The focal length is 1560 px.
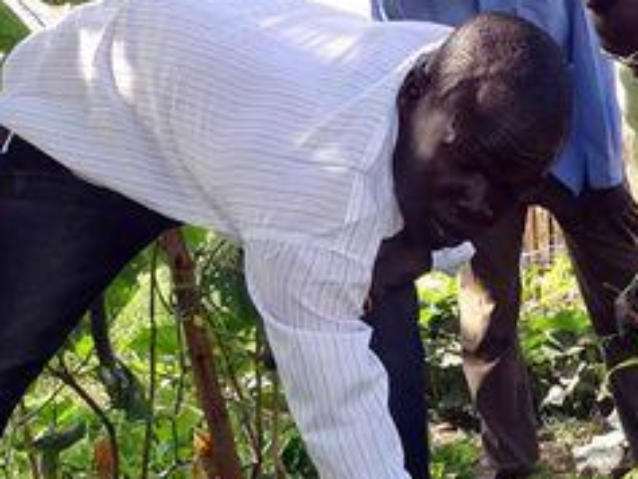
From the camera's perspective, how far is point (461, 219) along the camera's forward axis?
2.31 meters

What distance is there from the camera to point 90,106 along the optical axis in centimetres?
275

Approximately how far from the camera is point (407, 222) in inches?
93.0

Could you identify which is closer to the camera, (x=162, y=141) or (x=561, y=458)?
(x=162, y=141)

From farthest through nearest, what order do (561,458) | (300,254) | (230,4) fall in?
(561,458) → (230,4) → (300,254)

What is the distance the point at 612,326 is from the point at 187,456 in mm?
1571

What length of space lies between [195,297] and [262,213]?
1.93 metres

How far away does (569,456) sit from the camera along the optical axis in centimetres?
585

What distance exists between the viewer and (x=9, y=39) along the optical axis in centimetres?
391

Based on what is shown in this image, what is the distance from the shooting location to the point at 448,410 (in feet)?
21.5

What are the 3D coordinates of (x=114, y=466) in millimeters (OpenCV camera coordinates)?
(-574, 642, 4436)

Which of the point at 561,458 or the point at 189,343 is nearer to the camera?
the point at 189,343

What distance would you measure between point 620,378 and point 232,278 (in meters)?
1.34

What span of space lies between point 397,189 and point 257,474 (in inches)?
92.9

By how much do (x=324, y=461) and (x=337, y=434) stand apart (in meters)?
0.05

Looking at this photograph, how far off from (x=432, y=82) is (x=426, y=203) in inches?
7.5

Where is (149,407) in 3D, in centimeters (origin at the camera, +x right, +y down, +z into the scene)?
(-46, 46, 426)

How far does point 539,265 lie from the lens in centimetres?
1000

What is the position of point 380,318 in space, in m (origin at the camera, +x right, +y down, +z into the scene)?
(0.12, 0.15, 3.02)

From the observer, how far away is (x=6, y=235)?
9.38 ft

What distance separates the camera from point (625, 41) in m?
3.78

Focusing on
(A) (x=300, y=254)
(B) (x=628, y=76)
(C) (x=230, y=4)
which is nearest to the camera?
(A) (x=300, y=254)
